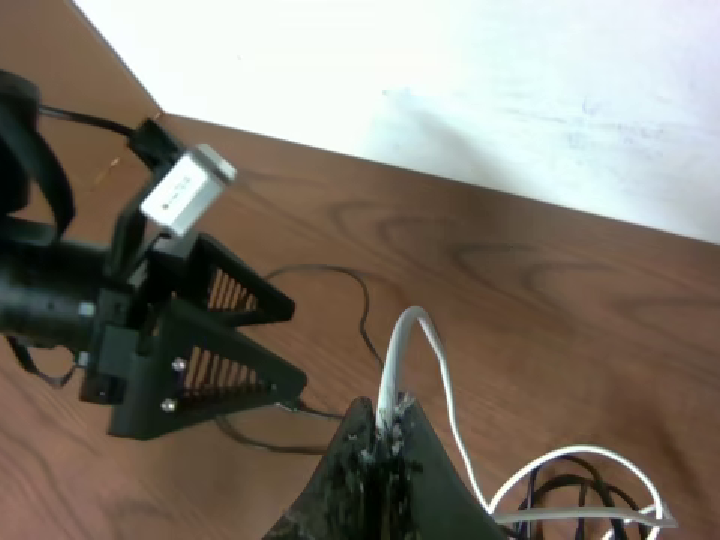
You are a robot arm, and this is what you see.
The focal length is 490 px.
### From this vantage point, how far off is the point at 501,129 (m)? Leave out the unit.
0.543

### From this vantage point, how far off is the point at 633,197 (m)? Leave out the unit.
0.521

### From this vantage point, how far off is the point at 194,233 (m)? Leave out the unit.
0.316

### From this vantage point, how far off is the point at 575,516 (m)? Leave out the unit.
0.431

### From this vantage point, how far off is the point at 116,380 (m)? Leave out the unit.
0.233

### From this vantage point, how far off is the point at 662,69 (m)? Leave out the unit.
0.391

